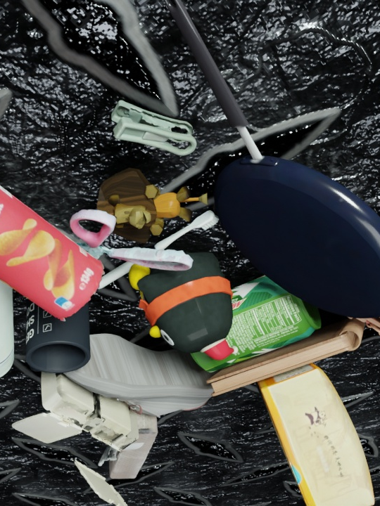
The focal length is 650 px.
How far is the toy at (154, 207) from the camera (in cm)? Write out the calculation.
Endpoints: (100, 186), (191, 220)
True size ≈ 8.9 cm
Size in pixels = √((191 − 100)² + (220 − 186)²) = 97 px
Depth = focal length × true size / size in pixels = 650 × 8.9 / 97 = 59.6 cm
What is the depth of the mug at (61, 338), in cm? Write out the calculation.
Endpoints: (35, 304), (35, 370)
True size ≈ 7.6 cm
Size in pixels = 370 − 304 = 66 px
Depth = focal length × true size / size in pixels = 650 × 7.6 / 66 = 74.8 cm
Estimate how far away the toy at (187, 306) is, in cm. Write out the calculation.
Endpoints: (191, 253), (191, 353)
True size ≈ 10.7 cm
Size in pixels = 353 − 253 = 100 px
Depth = focal length × true size / size in pixels = 650 × 10.7 / 100 = 69.5 cm
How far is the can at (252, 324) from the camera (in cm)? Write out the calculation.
Endpoints: (191, 356), (318, 309)
True size ≈ 15.7 cm
Size in pixels = √((318 − 191)² + (356 − 309)²) = 135 px
Depth = focal length × true size / size in pixels = 650 × 15.7 / 135 = 75.6 cm
